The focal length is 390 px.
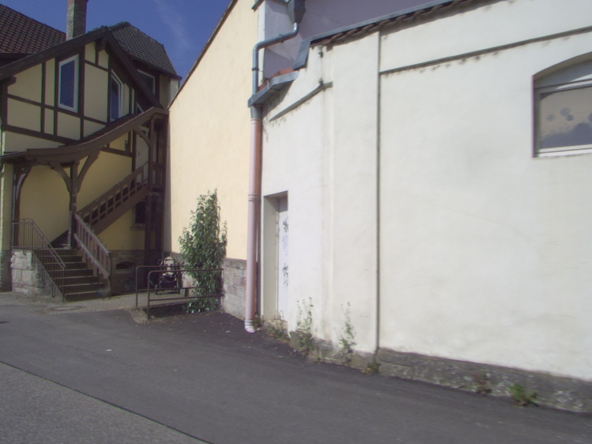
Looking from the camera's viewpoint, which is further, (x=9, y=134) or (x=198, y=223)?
(x=9, y=134)

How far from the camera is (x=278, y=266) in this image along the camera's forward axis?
668cm

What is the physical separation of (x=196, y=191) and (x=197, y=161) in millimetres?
815

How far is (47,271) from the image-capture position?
10.3m

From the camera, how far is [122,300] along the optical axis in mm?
9995

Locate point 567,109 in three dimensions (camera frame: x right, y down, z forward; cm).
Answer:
(267, -106, 386)

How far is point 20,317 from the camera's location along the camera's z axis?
765cm

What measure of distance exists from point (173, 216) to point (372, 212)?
10128mm

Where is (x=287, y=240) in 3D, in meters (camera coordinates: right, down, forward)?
(-0.14, 0.29, 6.45)

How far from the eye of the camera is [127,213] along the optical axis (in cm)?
1466

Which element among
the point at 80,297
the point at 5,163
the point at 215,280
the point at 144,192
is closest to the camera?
the point at 215,280

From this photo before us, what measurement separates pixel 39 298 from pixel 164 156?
7.30 meters

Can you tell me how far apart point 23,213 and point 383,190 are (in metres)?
11.6

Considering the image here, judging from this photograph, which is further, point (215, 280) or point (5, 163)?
point (5, 163)

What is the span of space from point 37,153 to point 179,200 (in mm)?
3944

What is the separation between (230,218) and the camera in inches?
324

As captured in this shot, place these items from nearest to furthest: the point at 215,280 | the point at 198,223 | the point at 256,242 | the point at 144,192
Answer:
the point at 256,242 → the point at 215,280 → the point at 198,223 → the point at 144,192

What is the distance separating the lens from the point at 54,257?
10.7 metres

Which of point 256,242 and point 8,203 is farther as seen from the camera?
point 8,203

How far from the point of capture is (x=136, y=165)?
14927mm

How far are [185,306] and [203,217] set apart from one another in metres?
2.06

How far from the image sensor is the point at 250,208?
6.60 m

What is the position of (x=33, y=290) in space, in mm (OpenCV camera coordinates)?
(-7068, 1780, 10668)
